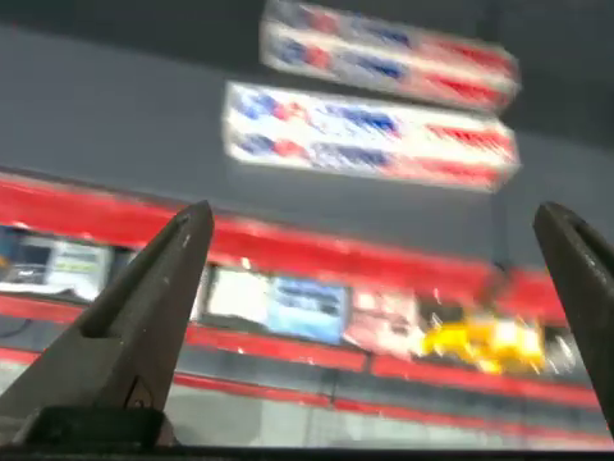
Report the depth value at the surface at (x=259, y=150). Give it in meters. 0.301 meters.
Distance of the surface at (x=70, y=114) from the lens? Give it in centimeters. 32.2 centimeters.
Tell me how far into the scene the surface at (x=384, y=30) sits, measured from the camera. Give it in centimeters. 34.4 centimeters.
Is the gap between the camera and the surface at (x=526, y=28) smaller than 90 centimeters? Yes.
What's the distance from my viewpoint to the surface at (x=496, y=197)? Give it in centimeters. 33.2 centimeters.
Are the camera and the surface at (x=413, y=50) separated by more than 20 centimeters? Yes.
